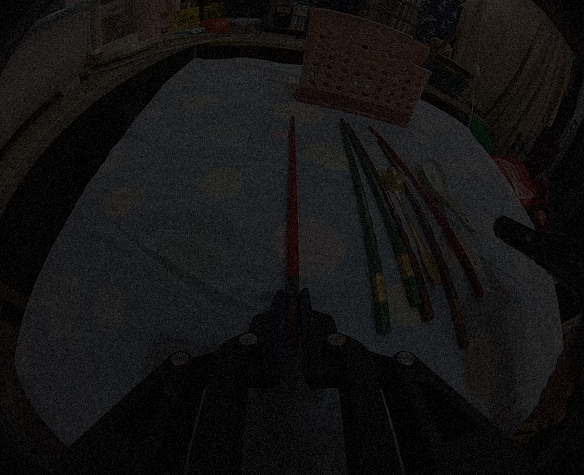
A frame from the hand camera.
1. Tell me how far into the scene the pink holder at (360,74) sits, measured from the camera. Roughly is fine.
23 cm
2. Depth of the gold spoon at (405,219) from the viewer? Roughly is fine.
18 cm
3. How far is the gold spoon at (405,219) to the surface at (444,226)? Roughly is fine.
5 cm
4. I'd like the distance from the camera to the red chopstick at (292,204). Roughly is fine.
16 cm
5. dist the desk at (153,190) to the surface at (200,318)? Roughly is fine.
11 cm
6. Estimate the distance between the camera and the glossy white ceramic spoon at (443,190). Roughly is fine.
21 cm
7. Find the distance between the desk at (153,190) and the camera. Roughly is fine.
16 cm
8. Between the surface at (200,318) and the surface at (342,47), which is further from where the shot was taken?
The surface at (342,47)
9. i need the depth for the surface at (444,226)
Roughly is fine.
18 cm
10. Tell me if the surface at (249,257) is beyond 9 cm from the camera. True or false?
True
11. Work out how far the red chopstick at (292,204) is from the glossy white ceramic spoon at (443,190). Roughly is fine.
18 cm
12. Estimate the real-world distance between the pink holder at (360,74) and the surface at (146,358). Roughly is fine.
36 cm
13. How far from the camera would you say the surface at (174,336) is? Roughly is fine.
10 cm
